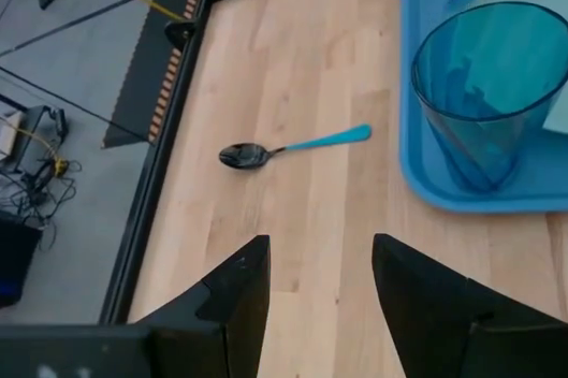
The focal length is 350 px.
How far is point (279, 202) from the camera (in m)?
0.44
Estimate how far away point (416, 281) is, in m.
0.07
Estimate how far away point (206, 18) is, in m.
0.65
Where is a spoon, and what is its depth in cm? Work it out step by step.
Pixel: (243, 156)
Endpoints: (220, 160), (368, 137)
Span in the image = √((368 − 220)² + (160 − 137)²) = 150 px
Real span ≈ 19.4 cm
Distance = focal length × real span ÷ span in the image = 350 × 19.4 ÷ 150 = 45.3 cm
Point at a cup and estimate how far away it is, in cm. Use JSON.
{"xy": [494, 63], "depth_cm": 25.3}
